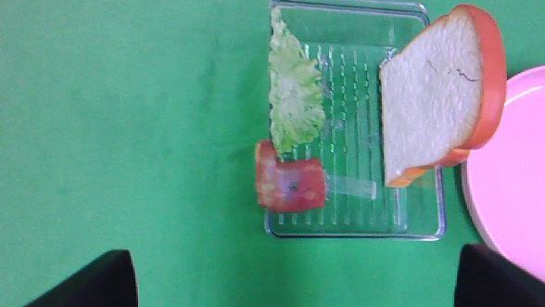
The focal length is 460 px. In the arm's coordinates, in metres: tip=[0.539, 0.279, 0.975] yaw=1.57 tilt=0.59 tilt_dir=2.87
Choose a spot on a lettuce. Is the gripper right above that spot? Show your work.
Lettuce: pixel (295, 96)
Where the gripper would land: (231, 262)
Gap right in the image ~ 0.048 m
Gap up in the image ~ 0.138 m
Image right, in the arm's axes = (cos(yaw), sin(yaw)) = (cos(1.57), sin(1.57)) = (0.001, 1.000)
Image up, in the arm's axes = (-sin(yaw), cos(yaw)) = (-1.000, 0.001)
Move = gap right * image right + gap up * image up = 0.048 * (0.001, 1.000) + 0.138 * (-1.000, 0.001) = (-0.138, 0.048) m
Target = tip + move = (0.539, 0.279) + (-0.138, 0.048) = (0.401, 0.327) m
Distance to move = sqrt((-0.138)**2 + 0.048**2) = 0.146 m
Lined up (within 0.02 m)? 0.146 >= 0.02, so no
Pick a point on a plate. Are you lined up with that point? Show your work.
Plate: pixel (538, 171)
Where the gripper would land: (231, 262)
Gap right in the image ~ 0.270 m
Gap up in the image ~ 0.084 m
Image right, in the arm's axes = (cos(yaw), sin(yaw)) = (cos(1.57), sin(1.57)) = (0.001, 1.000)
Image up, in the arm's axes = (-sin(yaw), cos(yaw)) = (-1.000, 0.001)
Move = gap right * image right + gap up * image up = 0.270 * (0.001, 1.000) + 0.084 * (-1.000, 0.001) = (-0.084, 0.270) m
Target = tip + move = (0.539, 0.279) + (-0.084, 0.270) = (0.455, 0.549) m
Distance to move = sqrt((-0.084)**2 + 0.270**2) = 0.283 m
Lined up (within 0.02 m)? 0.283 >= 0.02, so no
